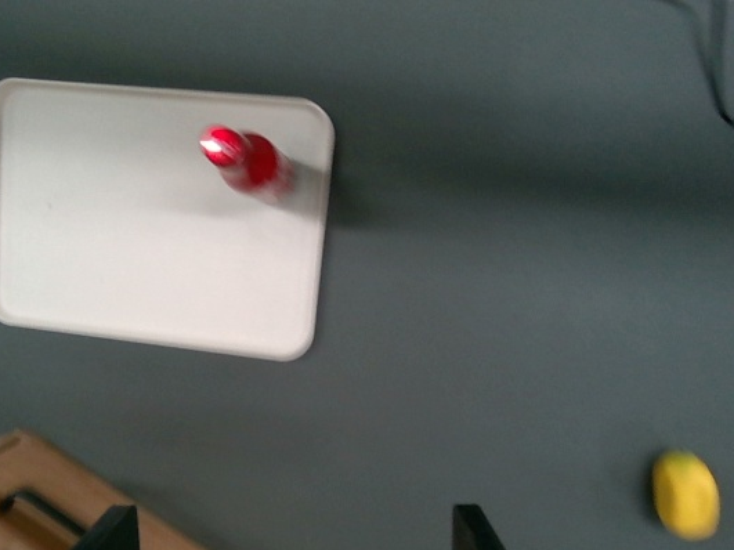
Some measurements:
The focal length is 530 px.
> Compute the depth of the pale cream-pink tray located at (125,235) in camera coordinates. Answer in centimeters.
The pale cream-pink tray located at (125,235) sits about 58 cm away.
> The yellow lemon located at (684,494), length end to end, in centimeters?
9 cm or so.
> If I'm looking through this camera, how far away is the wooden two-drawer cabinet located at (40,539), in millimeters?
The depth is 495 mm.
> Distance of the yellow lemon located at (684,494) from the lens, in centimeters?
The camera is 51 cm from the yellow lemon located at (684,494).
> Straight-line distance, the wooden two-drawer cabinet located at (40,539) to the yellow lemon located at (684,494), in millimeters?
The distance is about 618 mm.
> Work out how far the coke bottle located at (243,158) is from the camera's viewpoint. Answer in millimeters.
It's about 394 mm away.
